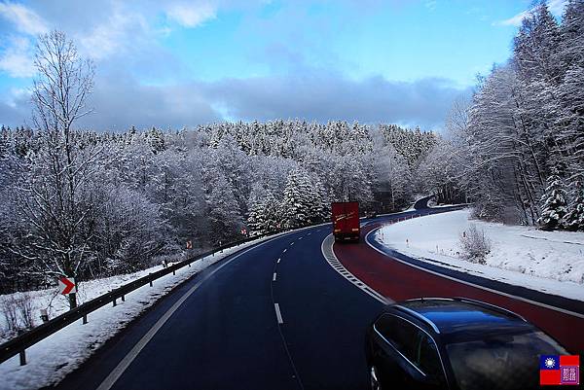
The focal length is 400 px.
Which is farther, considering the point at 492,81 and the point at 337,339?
the point at 492,81

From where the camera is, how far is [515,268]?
62.4 feet

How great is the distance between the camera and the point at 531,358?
3.65m

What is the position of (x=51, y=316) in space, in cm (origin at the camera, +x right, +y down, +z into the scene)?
(-1095, 553, 1812)

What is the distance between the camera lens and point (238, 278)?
20.0m

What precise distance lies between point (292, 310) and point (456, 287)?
6.66 m

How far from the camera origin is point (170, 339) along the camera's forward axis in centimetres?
948

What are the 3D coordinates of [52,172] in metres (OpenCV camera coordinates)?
(-9.46, -0.88, 15.73)

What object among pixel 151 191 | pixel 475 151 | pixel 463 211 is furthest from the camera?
pixel 463 211

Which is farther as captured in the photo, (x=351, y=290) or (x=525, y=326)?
(x=351, y=290)

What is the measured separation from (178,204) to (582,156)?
4898cm

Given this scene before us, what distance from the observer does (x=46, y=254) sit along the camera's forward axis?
69.9 feet

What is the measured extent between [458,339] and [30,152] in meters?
26.9

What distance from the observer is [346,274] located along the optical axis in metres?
19.6

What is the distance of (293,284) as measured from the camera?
17.3 m

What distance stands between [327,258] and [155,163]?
3934 centimetres

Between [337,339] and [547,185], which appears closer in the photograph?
[337,339]

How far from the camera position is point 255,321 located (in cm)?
1088

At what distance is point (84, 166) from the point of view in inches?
651

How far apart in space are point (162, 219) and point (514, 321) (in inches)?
2091

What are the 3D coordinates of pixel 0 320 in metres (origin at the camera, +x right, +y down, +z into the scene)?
(-12.14, 5.23, 16.61)

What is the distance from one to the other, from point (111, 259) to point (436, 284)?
3452 cm

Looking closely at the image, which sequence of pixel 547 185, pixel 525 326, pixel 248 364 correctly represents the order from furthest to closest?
1. pixel 547 185
2. pixel 248 364
3. pixel 525 326
